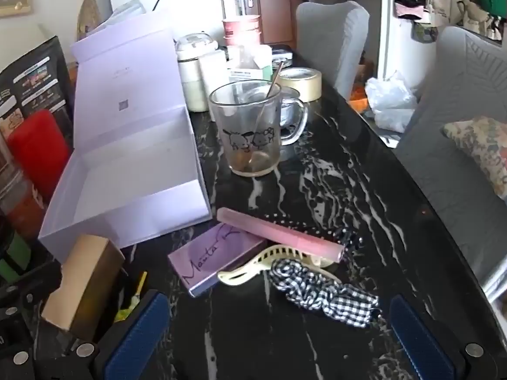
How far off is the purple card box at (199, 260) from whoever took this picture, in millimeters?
246 mm

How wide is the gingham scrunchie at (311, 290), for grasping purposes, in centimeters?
3.0 cm

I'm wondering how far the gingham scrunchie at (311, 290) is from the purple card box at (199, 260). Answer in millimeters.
110 mm

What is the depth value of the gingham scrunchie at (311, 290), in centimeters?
20.9 cm

